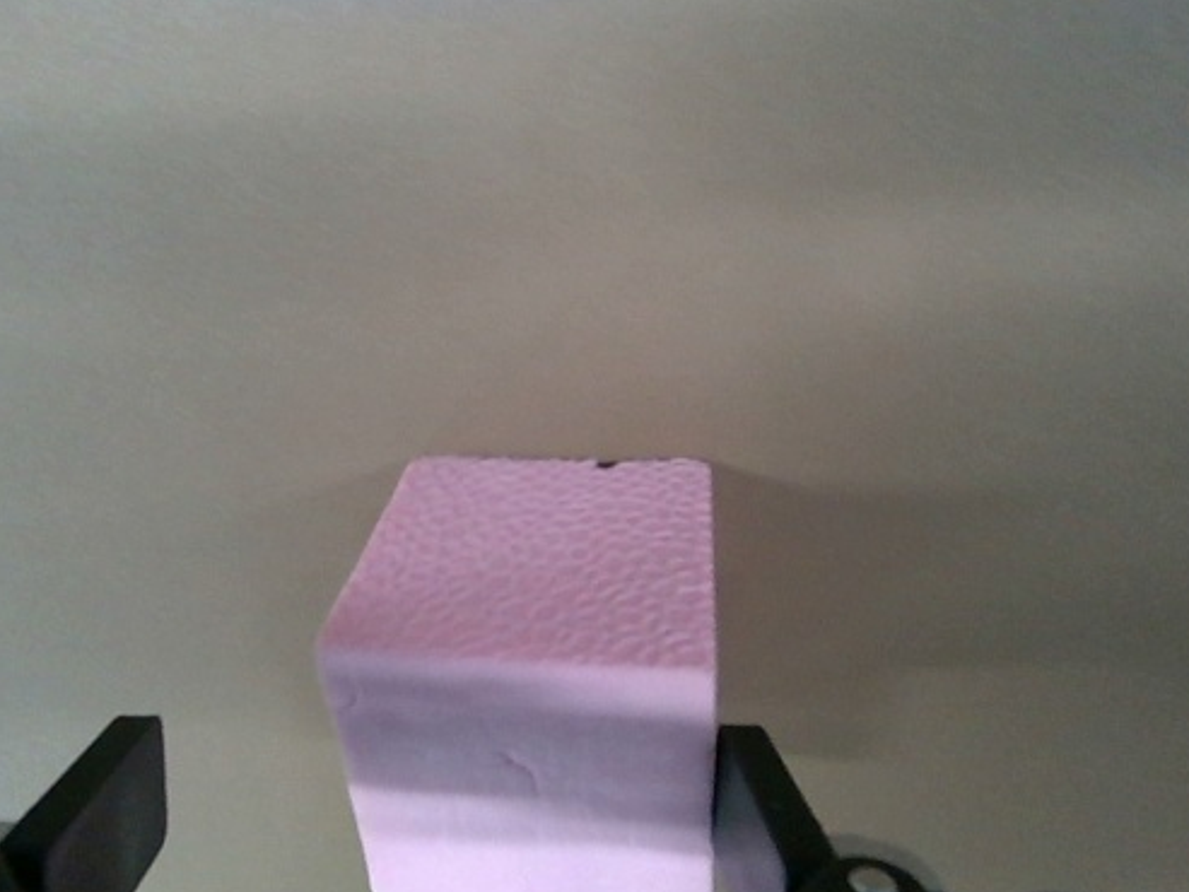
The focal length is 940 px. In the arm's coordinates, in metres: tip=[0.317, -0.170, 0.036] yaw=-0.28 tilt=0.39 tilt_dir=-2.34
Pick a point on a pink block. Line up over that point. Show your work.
Pink block: at (529, 683)
Where the gripper would land: (441, 770)
Offset right in the picture ≈ 0.018 m
Offset up in the picture ≈ 0.034 m
Picture right, in the arm's axes = (cos(yaw), sin(yaw)) = (cos(-0.28), sin(-0.28)) = (0.961, -0.276)
Picture up, in the arm's axes = (-sin(yaw), cos(yaw)) = (0.276, 0.961)
Move = offset right * picture right + offset up * picture up = 0.018 * (0.961, -0.276) + 0.034 * (0.276, 0.961) = (0.027, 0.028) m
Target = tip + move = (0.317, -0.170) + (0.027, 0.028) = (0.344, -0.142) m
Length of the move = sqrt(0.027^2 + 0.028^2) = 0.039 m
Already lined up (within 0.02 m)? 0.039 >= 0.02, so no
